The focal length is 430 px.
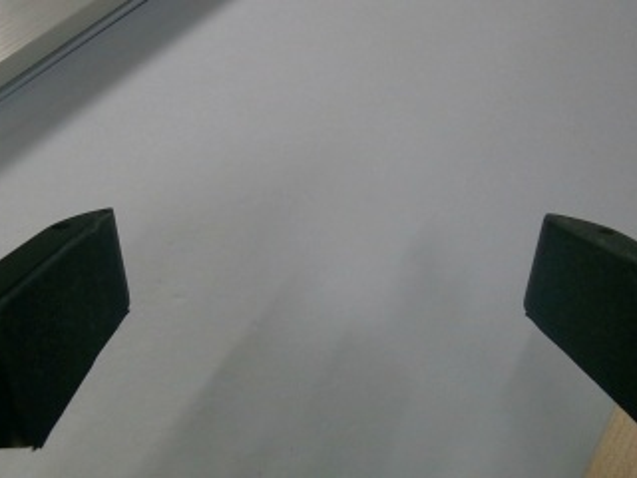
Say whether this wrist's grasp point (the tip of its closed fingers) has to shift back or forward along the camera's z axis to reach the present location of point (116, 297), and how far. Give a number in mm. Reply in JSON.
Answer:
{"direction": "back", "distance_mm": 20}

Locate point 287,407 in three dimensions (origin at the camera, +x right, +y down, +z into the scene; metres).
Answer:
(-0.009, 0.049, 0.126)

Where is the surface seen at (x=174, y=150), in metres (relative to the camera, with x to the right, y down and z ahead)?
(-0.061, -0.037, 0.178)

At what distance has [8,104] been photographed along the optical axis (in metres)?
0.197

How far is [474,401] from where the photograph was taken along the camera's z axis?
0.410ft

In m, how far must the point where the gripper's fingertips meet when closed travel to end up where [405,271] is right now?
0.043

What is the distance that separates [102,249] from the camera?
0.087 m

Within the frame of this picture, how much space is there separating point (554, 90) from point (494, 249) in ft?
0.282

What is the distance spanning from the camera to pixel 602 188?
0.528 feet

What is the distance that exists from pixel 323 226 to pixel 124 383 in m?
0.083

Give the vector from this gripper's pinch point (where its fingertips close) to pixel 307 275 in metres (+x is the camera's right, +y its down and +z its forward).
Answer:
(-0.008, 0.010, 0.035)

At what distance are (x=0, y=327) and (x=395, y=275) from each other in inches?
4.39

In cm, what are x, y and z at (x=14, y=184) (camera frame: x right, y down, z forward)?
(-12.7, -2.3, 17.3)

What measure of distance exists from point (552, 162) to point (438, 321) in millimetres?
81

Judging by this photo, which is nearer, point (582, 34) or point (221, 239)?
point (221, 239)

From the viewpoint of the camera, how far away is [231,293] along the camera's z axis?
0.145 meters

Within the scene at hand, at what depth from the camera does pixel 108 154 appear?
179mm

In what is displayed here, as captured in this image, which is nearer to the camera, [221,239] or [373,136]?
[221,239]

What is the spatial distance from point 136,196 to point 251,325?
7.3cm

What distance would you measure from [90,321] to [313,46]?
172 mm

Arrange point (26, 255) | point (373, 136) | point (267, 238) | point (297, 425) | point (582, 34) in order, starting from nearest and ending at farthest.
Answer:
point (26, 255) → point (297, 425) → point (267, 238) → point (373, 136) → point (582, 34)

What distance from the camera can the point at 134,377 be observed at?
13.1 cm

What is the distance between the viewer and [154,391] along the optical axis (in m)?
0.129

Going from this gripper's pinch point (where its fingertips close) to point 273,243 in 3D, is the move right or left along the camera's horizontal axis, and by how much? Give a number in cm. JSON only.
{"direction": "left", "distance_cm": 2.0}

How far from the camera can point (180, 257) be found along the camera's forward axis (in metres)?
0.152

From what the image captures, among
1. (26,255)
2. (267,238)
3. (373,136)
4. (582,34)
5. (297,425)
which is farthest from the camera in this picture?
(582,34)
